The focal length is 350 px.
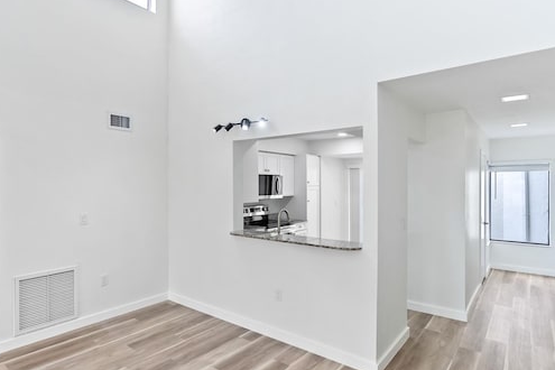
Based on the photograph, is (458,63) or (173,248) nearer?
(458,63)

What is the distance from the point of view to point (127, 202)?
4.33 metres

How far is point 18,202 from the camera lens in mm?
3383

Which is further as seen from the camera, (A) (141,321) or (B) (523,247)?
(B) (523,247)

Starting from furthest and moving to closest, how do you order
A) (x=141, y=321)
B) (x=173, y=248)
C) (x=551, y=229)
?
(x=551, y=229) > (x=173, y=248) > (x=141, y=321)

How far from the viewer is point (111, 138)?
164 inches

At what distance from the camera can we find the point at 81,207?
387 centimetres

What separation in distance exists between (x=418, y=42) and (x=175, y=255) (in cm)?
378

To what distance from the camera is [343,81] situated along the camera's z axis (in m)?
3.13

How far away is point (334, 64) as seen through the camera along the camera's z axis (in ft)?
10.5

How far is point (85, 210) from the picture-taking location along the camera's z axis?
154 inches

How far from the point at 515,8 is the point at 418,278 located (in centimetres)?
313

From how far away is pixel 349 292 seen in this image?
309 centimetres

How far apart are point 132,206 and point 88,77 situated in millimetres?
1583

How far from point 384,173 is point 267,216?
3.72 metres

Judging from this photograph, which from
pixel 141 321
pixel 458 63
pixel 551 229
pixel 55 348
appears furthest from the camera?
pixel 551 229

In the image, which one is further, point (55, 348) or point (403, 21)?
point (55, 348)

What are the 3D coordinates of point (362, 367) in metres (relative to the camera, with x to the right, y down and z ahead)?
(0.73, 1.58, 2.95)

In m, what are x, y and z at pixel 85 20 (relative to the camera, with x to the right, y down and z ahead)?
(-2.16, -1.84, 3.95)

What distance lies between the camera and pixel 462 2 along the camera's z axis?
255 cm

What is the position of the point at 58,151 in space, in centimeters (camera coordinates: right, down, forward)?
(-235, -35, 370)

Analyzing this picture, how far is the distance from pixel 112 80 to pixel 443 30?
3.55 meters

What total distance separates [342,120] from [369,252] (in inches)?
46.8
